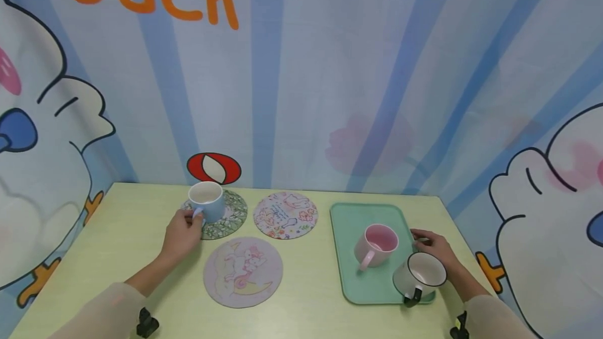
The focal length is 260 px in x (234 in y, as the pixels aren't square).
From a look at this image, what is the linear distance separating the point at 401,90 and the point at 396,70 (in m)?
0.056

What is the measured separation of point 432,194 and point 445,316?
1.281ft

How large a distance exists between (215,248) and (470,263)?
65.4 cm

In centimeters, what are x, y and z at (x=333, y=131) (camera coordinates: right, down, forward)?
(7.8, -10.5, 64.5)

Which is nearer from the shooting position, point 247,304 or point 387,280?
point 247,304

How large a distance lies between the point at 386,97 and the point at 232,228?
0.510 meters

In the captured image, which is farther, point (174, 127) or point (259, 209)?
point (259, 209)

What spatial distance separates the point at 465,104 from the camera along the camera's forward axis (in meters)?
0.610

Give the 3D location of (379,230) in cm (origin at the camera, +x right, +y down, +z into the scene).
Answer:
(18.8, 16.3, 62.4)

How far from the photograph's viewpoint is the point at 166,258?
475 millimetres

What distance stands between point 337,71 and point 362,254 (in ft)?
1.558

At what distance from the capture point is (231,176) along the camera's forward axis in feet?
2.389

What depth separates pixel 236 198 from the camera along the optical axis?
0.743m

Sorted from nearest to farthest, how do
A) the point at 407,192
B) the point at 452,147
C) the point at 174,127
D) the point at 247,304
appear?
the point at 247,304
the point at 174,127
the point at 452,147
the point at 407,192

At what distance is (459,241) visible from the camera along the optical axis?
707 millimetres

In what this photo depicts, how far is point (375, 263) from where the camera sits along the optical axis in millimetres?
625

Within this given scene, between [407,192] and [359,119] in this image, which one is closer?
[359,119]

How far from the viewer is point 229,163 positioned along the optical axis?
0.695m

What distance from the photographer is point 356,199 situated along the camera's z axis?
2.641ft

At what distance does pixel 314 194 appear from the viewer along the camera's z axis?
0.795m

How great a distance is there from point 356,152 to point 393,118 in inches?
5.27

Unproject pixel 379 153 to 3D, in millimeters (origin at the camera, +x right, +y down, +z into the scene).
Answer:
(214, -47, 709)

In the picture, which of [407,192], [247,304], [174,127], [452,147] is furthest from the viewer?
[407,192]
